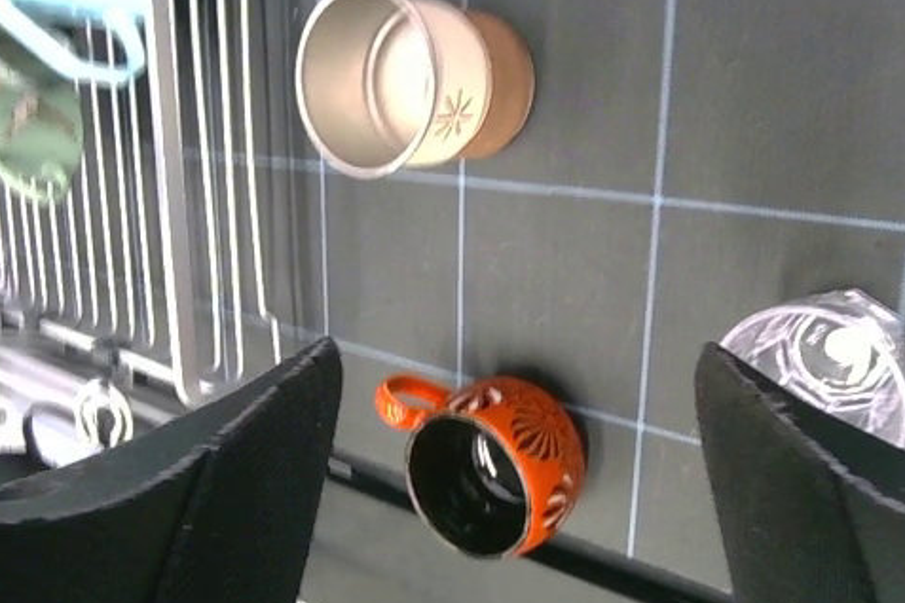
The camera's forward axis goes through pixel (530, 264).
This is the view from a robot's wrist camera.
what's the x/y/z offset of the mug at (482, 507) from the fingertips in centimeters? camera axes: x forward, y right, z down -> 22.5, -2.1, 10.4
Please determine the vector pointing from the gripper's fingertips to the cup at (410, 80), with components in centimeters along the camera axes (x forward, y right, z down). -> 21.4, -5.6, -10.8
